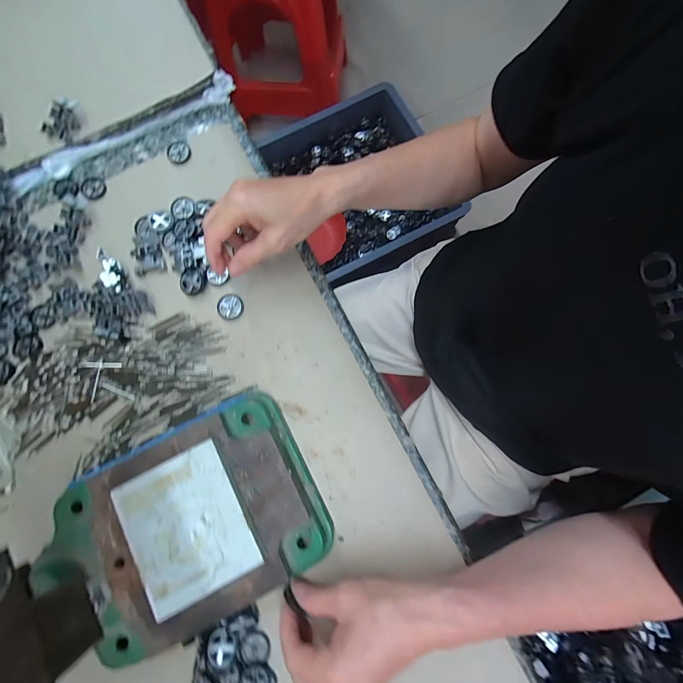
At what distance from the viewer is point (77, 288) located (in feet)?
1.17

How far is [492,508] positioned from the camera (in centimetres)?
43.4

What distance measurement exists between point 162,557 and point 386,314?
39.4 centimetres

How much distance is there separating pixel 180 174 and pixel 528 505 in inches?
24.20

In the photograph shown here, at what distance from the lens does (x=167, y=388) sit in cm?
33.6

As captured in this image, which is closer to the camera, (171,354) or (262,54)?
(171,354)

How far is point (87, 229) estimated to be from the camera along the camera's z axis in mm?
372

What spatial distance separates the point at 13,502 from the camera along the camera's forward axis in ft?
1.04

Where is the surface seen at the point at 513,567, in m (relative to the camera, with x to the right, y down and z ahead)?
(0.140, 0.184, 0.265)

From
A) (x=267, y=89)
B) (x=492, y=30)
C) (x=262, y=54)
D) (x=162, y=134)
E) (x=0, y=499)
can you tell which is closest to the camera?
(x=0, y=499)

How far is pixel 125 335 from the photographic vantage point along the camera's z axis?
0.35 meters

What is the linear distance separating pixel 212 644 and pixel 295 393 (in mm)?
229

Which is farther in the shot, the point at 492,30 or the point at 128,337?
the point at 492,30

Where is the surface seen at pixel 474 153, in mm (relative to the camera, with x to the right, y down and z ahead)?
(136, -193, 334)

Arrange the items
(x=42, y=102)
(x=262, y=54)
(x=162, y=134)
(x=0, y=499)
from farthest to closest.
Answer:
(x=262, y=54) > (x=42, y=102) > (x=162, y=134) > (x=0, y=499)

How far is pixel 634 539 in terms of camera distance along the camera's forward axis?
0.27m

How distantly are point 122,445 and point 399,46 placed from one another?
174.4 centimetres

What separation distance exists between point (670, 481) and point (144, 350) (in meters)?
0.45

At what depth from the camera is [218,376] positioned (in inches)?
13.30

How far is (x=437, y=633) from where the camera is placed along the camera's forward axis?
23.6 centimetres

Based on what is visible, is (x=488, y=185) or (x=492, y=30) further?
(x=492, y=30)

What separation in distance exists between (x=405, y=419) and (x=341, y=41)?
1.34 m

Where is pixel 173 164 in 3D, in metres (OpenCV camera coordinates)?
(-0.200, -0.210, 0.385)
